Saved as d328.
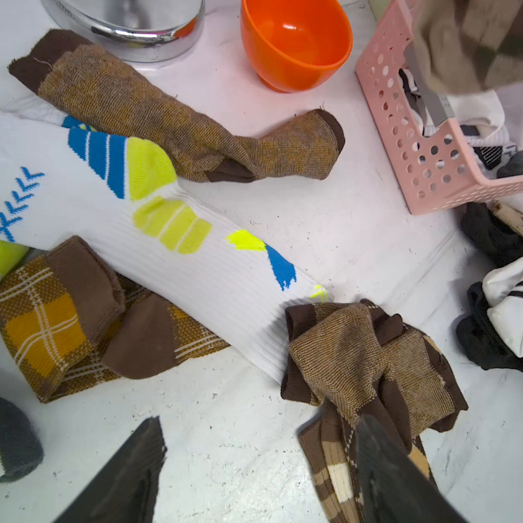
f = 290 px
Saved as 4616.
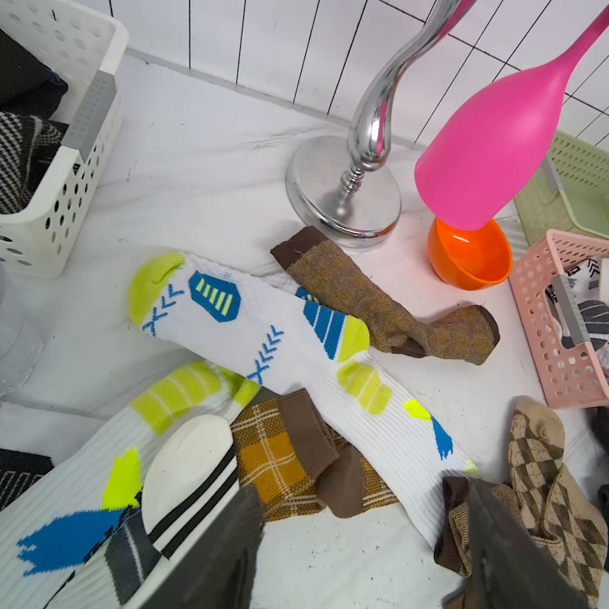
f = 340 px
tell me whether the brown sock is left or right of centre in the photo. Right.
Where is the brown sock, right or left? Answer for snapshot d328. Left.
